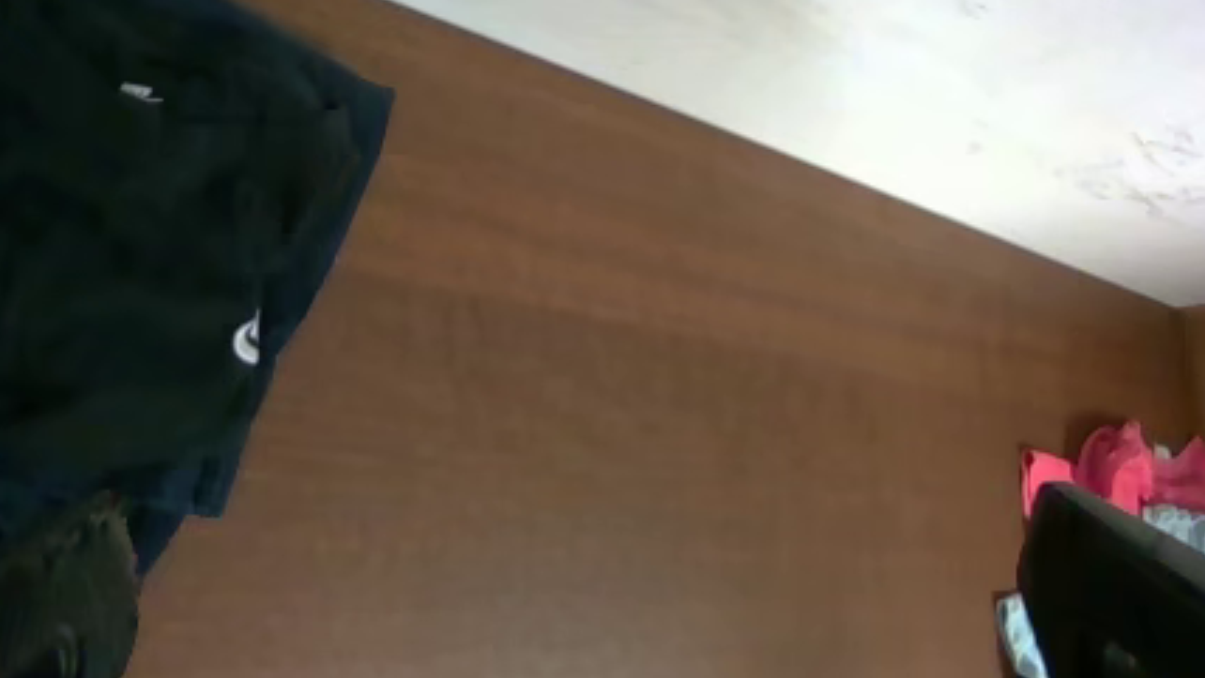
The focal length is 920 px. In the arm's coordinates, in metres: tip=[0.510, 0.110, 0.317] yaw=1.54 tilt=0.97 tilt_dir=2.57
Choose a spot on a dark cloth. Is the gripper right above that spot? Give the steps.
Dark cloth: pixel (4, 237)
Going straight down, the gripper lands at: (50, 521)
Gap right in the picture: about -0.039 m
Gap up in the picture: about 0.091 m
Picture right, in the arm's axes = (cos(yaw), sin(yaw)) = (cos(1.54), sin(1.54)) = (0.031, 1.000)
Picture up, in the arm's axes = (-sin(yaw), cos(yaw)) = (-1.000, 0.031)
Move = gap right * picture right + gap up * picture up = -0.039 * (0.031, 1.000) + 0.091 * (-1.000, 0.031) = (-0.092, -0.036) m
New position = tip + move = (0.510, 0.110) + (-0.092, -0.036) = (0.418, 0.074) m
Length of the move = sqrt((-0.092)^2 + (-0.036)^2) = 0.099 m
Lined up (within 0.02 m)? 0.099 >= 0.02, so no
